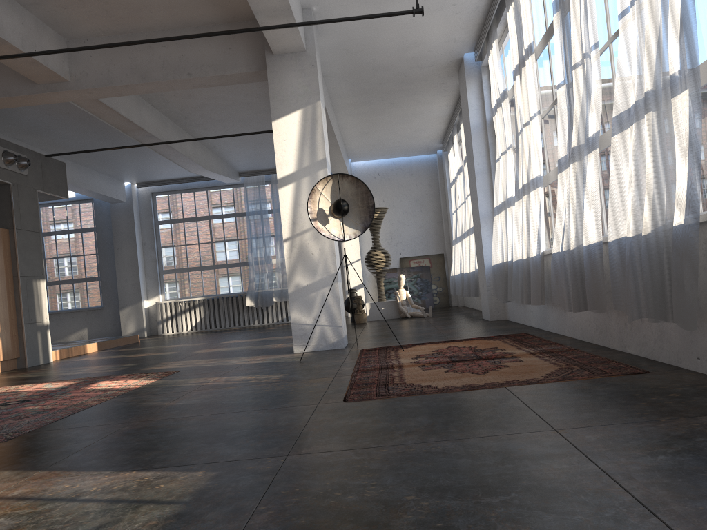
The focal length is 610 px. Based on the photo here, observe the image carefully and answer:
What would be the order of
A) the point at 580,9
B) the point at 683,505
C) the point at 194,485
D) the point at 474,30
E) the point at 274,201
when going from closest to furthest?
the point at 683,505
the point at 194,485
the point at 580,9
the point at 474,30
the point at 274,201

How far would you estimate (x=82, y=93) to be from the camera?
7.42m

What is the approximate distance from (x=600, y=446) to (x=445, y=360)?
279cm

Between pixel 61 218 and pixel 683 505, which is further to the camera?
pixel 61 218

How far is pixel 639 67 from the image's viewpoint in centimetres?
366

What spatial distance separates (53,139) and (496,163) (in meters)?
8.16

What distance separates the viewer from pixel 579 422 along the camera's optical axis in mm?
2573

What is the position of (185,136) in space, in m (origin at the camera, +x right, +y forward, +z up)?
(-3.67, 11.56, 2.67)

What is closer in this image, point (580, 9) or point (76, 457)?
point (76, 457)

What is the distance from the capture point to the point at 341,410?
334cm

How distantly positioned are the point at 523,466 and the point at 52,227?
1682cm

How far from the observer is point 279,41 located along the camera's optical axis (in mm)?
6735

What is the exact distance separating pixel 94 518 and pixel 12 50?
240 inches

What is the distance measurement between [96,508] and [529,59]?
18.7ft

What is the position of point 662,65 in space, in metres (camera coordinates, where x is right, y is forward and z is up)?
(1.56, 3.37, 1.17)

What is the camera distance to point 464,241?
12228 mm

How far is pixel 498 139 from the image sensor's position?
8226 millimetres

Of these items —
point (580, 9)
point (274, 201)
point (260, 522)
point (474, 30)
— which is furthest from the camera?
point (274, 201)

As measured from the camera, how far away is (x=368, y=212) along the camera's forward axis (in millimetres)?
6612

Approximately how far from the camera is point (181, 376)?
5.79 metres

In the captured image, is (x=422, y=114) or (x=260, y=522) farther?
(x=422, y=114)

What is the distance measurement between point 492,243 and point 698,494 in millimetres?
6981

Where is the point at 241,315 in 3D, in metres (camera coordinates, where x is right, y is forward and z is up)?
(-3.52, 15.64, -0.94)
